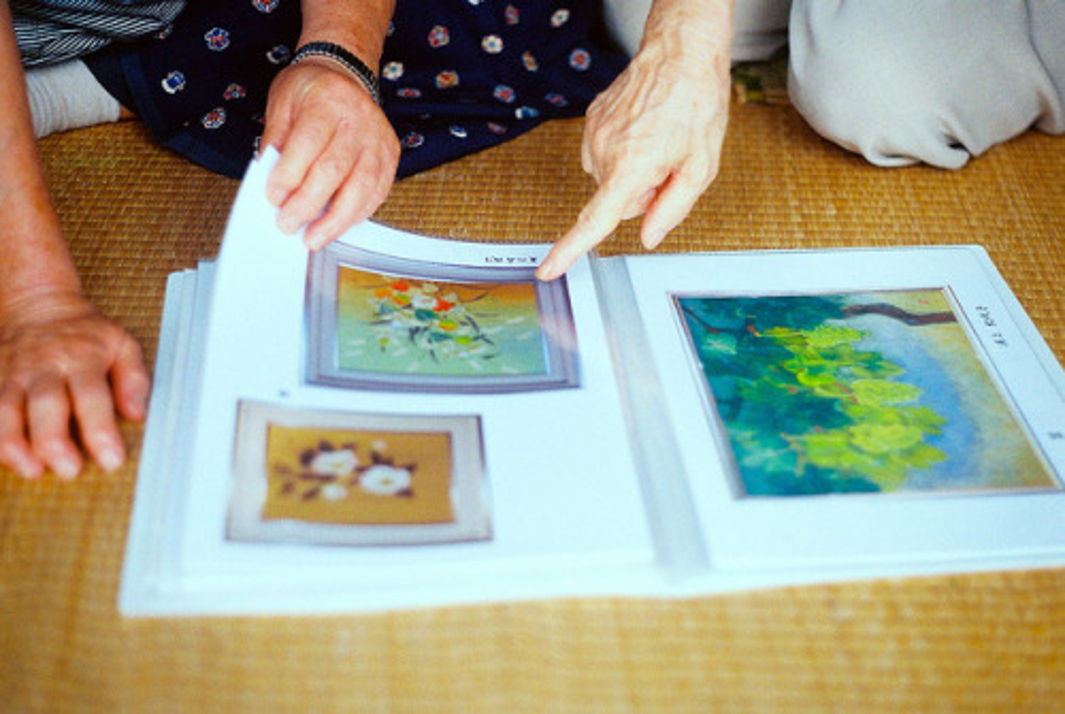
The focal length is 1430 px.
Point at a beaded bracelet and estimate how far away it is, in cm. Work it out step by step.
Pixel: (343, 62)
Edges: (303, 45), (380, 88)
Size in pixels = √((380 - 303)² + (88 - 45)²) = 88 px
True size ≈ 6.0 cm
Depth = focal length × true size / size in pixels = 1430 × 6.0 / 88 = 97.5 cm
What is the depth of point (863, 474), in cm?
83.7
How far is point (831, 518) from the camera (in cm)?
81.2
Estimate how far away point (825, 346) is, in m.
0.919
